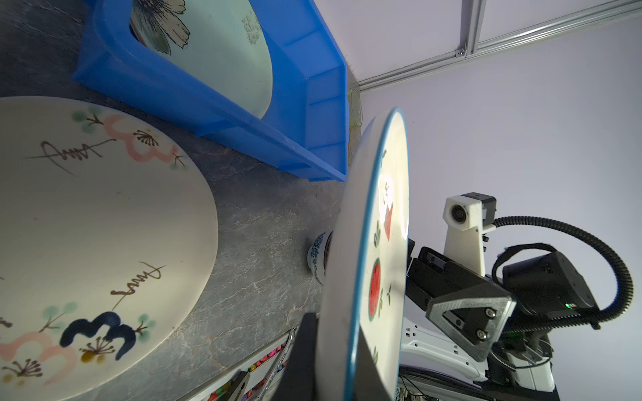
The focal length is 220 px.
The distance from the camera to point (103, 17) is 12.6 centimeters.
In camera coordinates, point (249, 213) has a depth of 34.1 centimeters.
From the viewpoint of this photo, point (205, 102) is 18.2 centimeters away.
The 3D distance between point (103, 17) and point (241, 93) comes to 18.9 centimeters.
From the lens, point (241, 93) is about 31.0 centimeters away.
The distance between the lens and point (86, 22) is 19.1 centimeters.
Out of point (337, 31) and point (372, 159), closest to the camera is point (372, 159).
